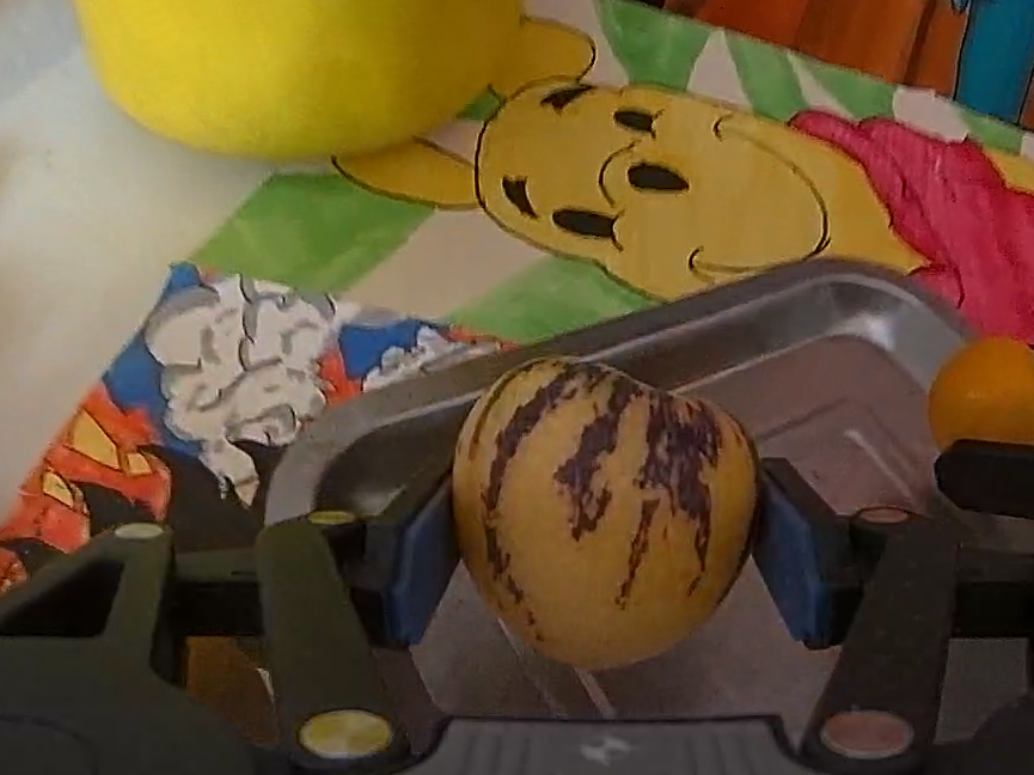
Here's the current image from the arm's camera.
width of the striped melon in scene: 5 centimetres
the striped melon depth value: 12 centimetres
